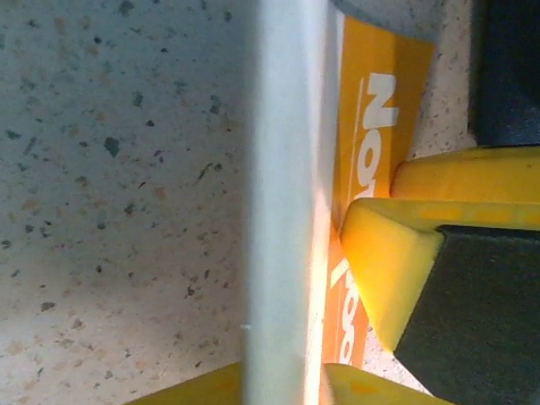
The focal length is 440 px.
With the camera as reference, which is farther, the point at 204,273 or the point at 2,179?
the point at 204,273

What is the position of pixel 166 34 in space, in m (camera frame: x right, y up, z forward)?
(-0.023, 0.037, 0.099)

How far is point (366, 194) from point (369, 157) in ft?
0.043

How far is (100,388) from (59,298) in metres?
0.030

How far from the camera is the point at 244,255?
0.436ft

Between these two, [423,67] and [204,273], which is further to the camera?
[423,67]

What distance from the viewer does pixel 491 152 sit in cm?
15.0

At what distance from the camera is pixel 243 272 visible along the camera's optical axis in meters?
0.135

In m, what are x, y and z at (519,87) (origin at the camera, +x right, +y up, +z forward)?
(0.098, 0.045, 0.171)

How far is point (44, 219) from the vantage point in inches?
3.75

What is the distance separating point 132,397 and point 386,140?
11.4cm

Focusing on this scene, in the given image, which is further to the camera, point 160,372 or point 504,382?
point 160,372

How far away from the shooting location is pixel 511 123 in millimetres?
179

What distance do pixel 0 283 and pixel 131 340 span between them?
3.6 cm

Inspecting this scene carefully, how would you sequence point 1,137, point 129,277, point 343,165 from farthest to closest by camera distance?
point 343,165 > point 129,277 > point 1,137

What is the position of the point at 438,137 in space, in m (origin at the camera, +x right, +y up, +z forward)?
(0.068, 0.026, 0.176)

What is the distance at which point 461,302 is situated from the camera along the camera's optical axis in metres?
0.094

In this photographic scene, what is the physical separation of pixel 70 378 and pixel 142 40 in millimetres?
83

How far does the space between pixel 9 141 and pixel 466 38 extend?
155 millimetres

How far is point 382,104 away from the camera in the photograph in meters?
0.146

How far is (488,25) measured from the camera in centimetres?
16.7

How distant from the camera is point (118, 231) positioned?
106mm

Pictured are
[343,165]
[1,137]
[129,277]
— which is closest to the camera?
[1,137]
